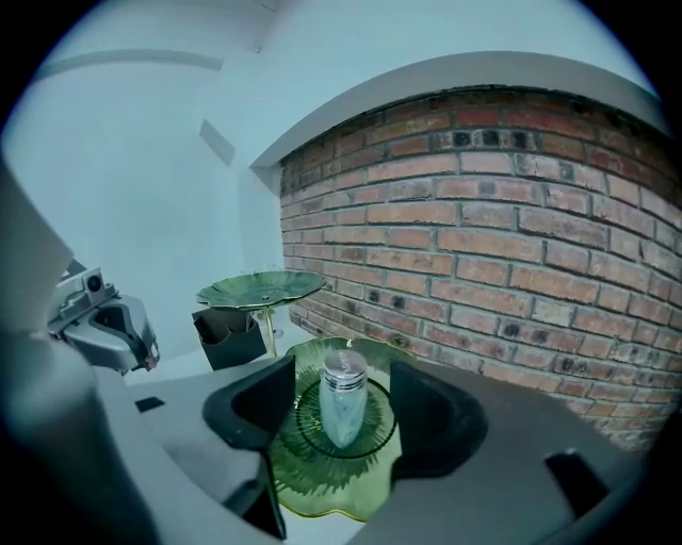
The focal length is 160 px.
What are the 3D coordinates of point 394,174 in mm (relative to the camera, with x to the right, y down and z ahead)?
(137, -268, 365)

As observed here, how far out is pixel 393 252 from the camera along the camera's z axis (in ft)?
1.358

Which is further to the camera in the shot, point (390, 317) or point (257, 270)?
point (257, 270)

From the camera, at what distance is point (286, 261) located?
762 mm

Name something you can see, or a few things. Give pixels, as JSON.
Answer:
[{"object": "tallest dish", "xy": [261, 287]}, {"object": "silver cap", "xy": [344, 366]}]

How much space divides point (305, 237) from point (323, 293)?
236mm

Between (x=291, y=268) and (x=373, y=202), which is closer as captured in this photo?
(x=373, y=202)

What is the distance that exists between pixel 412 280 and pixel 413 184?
24.0 centimetres

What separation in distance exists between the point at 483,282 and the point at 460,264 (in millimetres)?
64

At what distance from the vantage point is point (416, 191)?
0.343 meters

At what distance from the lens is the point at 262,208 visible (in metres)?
0.668

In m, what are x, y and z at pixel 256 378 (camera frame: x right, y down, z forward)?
(-0.036, 0.043, 0.057)

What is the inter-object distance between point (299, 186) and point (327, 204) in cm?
19.1

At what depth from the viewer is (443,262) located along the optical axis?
0.337m

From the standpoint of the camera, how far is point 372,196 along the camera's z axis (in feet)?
1.376

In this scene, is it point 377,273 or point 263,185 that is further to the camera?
point 263,185

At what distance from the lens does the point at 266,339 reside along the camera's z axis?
1.588ft

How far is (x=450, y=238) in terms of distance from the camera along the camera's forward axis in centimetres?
31.9
